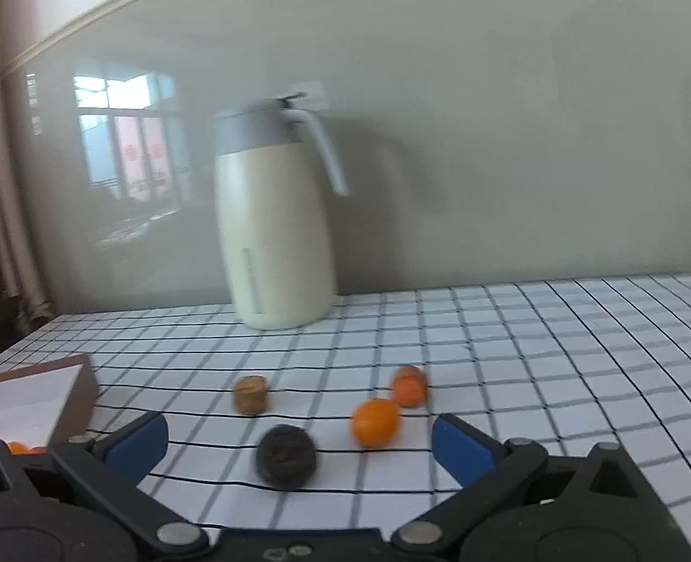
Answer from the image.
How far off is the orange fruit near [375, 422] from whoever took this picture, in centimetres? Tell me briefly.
25.9 centimetres from the camera.
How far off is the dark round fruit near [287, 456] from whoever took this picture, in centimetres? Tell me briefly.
23.5 centimetres from the camera.
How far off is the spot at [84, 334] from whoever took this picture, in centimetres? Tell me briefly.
54.4 centimetres from the camera.
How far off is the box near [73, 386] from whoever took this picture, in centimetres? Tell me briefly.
29.7 centimetres from the camera.
